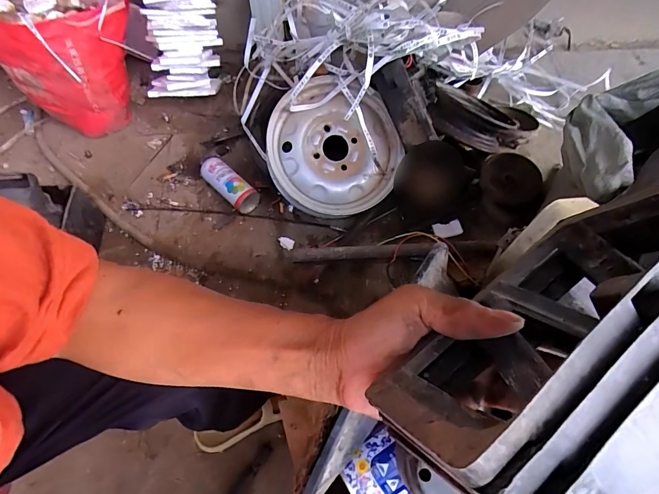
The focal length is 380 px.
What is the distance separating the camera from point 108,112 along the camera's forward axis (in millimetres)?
981

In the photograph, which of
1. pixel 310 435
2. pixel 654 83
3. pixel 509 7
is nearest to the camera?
pixel 310 435

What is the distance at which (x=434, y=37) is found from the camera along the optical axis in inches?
25.96

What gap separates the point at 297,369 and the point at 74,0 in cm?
111.8

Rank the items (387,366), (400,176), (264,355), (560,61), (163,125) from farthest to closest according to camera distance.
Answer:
1. (560,61)
2. (163,125)
3. (400,176)
4. (264,355)
5. (387,366)

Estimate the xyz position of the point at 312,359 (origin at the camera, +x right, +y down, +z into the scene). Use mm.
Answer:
(-11, 71, 240)

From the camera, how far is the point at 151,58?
96.6 centimetres

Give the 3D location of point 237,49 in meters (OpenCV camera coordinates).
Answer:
(-0.250, -0.539, 1.038)

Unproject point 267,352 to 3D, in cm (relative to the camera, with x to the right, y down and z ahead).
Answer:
(-4.1, 6.9, 25.0)

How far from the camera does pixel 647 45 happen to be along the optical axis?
1.22 m

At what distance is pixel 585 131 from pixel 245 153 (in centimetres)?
75.5

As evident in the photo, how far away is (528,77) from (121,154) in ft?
3.74

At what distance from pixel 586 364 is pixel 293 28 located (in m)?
0.94

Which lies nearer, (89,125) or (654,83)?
(654,83)

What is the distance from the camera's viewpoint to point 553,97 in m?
1.09

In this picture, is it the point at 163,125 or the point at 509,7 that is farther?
the point at 163,125

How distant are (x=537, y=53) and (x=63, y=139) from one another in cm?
139.3

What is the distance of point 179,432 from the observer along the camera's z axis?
2.266 ft

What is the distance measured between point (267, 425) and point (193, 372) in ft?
1.64

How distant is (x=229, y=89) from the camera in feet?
3.65

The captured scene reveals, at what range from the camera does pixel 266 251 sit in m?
0.88

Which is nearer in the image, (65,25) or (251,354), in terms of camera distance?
(251,354)

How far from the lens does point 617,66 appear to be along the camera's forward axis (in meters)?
1.12
